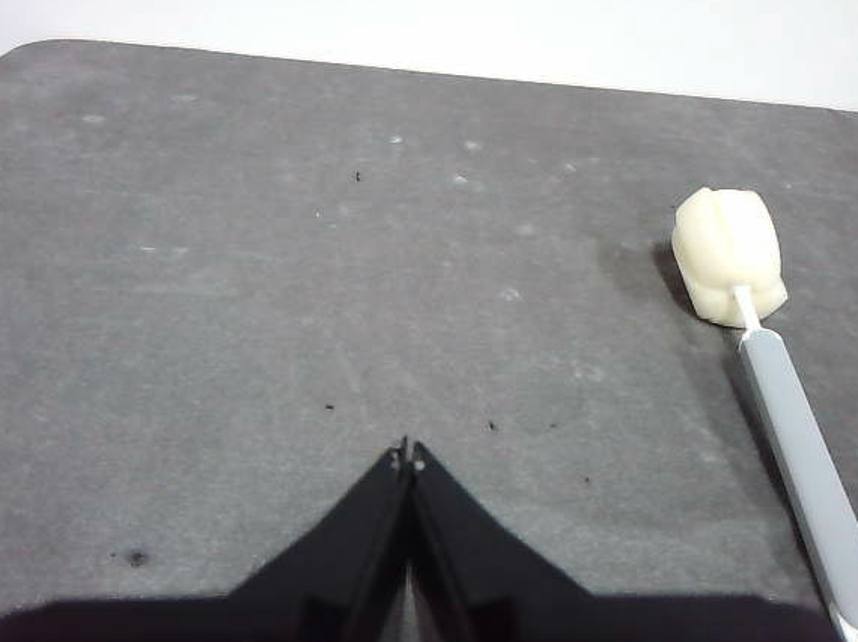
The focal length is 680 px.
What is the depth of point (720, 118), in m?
0.685
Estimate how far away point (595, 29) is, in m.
0.689
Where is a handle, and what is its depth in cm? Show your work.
Position in the image: (842, 560)
Edges: (795, 512), (844, 493)
Size in pixels = √((844 − 795)² + (512 − 493)²) = 53 px
True size ≈ 2.0 cm
Distance from the camera = focal length × true size / size in pixels = 680 × 2.0 / 53 = 25.7 cm
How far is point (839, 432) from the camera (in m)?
0.321
